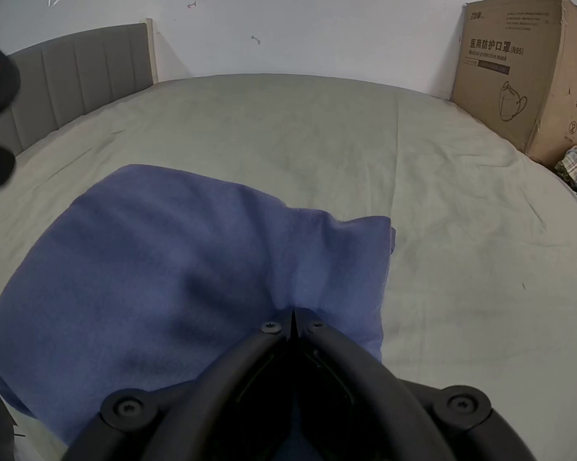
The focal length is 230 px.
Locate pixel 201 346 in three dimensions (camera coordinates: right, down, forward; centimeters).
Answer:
(-4.6, 6.2, 11.0)

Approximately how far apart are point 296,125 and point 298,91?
11.79 inches

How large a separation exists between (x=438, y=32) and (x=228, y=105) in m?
0.975

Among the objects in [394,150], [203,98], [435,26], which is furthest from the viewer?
[435,26]

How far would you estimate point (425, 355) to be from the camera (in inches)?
4.15

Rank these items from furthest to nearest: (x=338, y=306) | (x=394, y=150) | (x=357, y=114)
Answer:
(x=357, y=114) → (x=394, y=150) → (x=338, y=306)

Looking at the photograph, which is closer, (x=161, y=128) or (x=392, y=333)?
(x=392, y=333)

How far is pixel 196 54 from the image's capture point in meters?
0.882

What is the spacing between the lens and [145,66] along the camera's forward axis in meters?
0.850

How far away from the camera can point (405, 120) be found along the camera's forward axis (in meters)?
0.401

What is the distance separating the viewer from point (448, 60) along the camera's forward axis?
0.683m

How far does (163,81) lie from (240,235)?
4.447ft

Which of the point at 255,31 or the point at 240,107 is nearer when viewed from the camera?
the point at 240,107

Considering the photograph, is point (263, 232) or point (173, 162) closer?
point (263, 232)

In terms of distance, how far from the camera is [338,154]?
0.268 m

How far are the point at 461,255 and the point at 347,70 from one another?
1001 millimetres

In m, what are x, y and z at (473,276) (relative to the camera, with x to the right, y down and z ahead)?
(0.139, 0.038, 0.140)

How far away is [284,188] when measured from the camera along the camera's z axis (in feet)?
0.707

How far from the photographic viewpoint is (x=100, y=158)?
0.276 metres

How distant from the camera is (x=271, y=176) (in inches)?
9.05

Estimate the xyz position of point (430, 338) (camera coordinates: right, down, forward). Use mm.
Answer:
(82, 66, 112)

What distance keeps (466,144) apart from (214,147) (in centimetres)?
44.3

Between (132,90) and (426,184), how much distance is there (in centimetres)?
125.4
